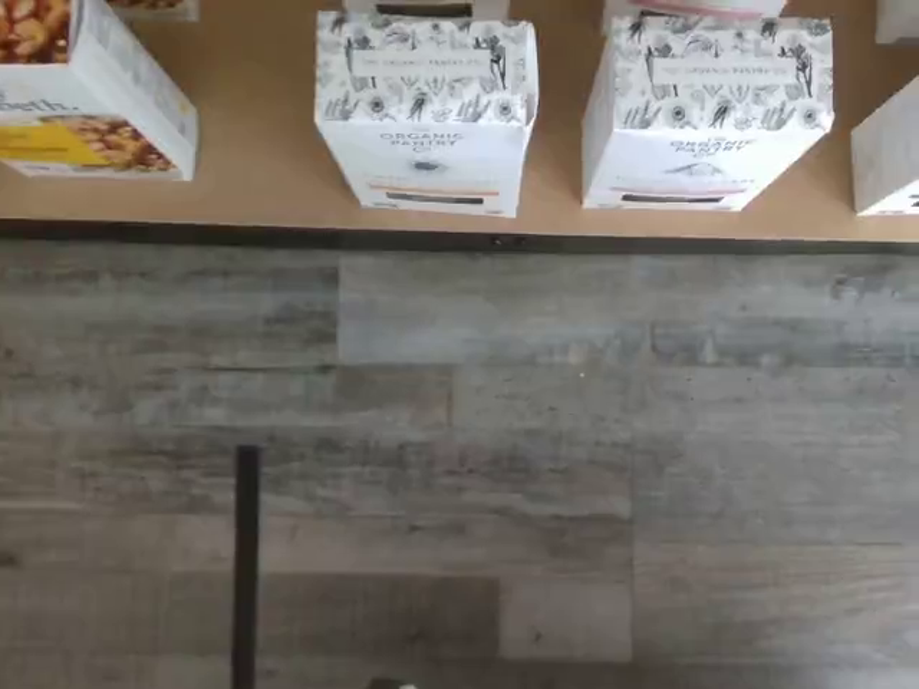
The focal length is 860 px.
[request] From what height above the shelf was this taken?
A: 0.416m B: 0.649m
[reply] B
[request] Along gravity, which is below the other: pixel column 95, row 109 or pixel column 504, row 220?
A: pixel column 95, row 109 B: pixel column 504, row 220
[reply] B
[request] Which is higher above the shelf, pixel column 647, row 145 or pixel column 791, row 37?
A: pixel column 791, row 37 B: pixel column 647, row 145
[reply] A
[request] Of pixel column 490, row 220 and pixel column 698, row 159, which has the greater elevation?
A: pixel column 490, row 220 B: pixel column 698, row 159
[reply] B
